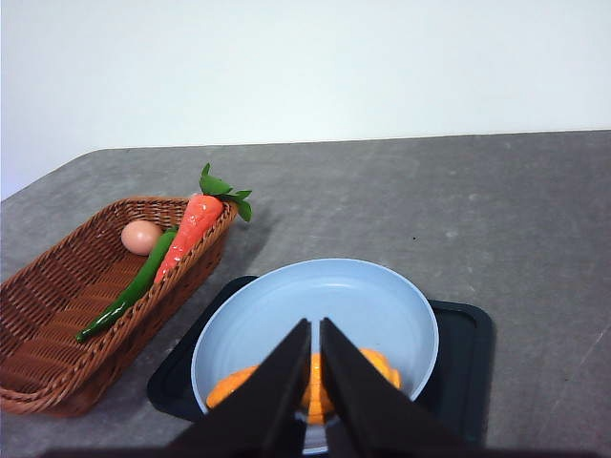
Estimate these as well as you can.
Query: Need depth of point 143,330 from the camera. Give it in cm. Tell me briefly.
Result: The depth is 39.8 cm.
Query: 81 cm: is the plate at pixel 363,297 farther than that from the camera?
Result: no
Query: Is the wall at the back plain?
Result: Yes, it's plain.
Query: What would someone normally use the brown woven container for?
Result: It is normally used for holding or carrying things such as food.
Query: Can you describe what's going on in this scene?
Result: A dark gripper reaches in from the bottom of the view over a pale blue dish with orange items on it, which sits on a black base. To the left, a brown woven basket holds several food-like items. Everything rests on a grey surface with a plain pale wall behind it.
